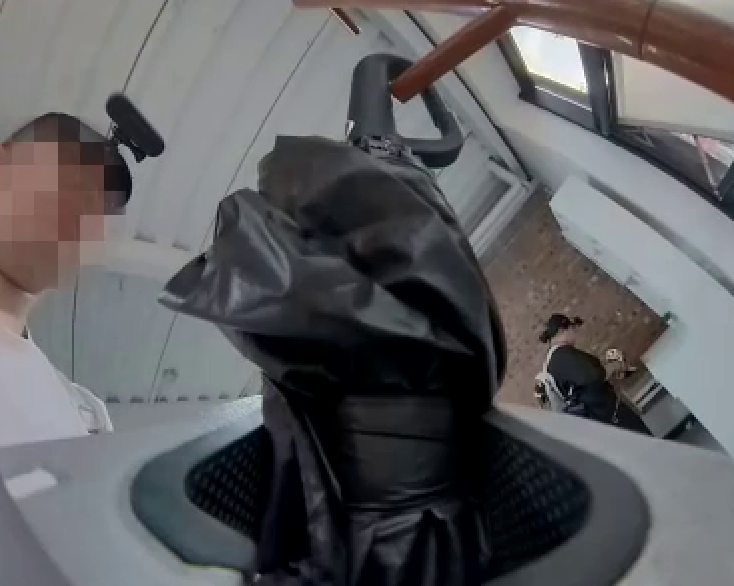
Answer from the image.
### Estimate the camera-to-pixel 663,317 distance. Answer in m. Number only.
1.85

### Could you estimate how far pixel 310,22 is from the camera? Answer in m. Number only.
1.16

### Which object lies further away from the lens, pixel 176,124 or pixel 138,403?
pixel 138,403

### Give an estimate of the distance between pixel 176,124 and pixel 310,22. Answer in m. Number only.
0.85

